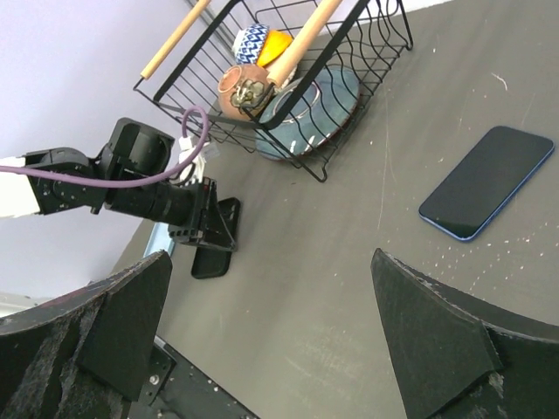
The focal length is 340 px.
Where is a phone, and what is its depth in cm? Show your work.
Location: (509, 154)
Edges: (441, 229), (528, 133)
Apparent span = √((528 − 441)² + (229 − 133)²) = 130 px
Actual span ≈ 14.6 cm
Distance from the camera = focal length × actual span ÷ apparent span = 340 × 14.6 ÷ 130 = 38.2 cm
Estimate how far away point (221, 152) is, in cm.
75.5
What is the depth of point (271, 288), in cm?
48.7
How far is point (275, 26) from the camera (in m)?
0.807
